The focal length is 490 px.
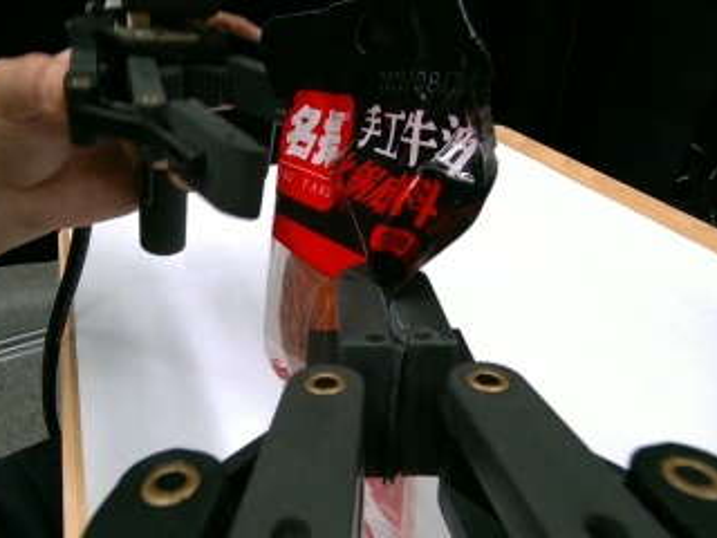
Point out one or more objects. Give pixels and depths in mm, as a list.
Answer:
- packet (379, 169): 103 mm

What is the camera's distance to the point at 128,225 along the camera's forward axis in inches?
18.36

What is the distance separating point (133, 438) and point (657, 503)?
292mm

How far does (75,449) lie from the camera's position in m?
0.277

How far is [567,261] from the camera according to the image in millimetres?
422

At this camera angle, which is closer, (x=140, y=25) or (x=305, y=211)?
(x=305, y=211)

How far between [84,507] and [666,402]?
0.342 metres

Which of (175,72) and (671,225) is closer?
(175,72)

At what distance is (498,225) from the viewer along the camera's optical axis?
46.7cm

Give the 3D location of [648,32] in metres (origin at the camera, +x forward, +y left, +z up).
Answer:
(1.349, -0.787, 0.643)

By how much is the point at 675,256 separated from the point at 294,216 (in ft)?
1.329

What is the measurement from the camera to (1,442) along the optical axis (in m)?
1.030

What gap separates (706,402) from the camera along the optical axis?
1.002ft

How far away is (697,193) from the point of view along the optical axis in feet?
5.438

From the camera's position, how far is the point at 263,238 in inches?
17.64

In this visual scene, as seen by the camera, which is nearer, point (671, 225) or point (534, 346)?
point (534, 346)

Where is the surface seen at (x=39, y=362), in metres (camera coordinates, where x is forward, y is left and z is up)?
(1.211, 0.825, -0.240)

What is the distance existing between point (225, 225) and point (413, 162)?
1.297ft
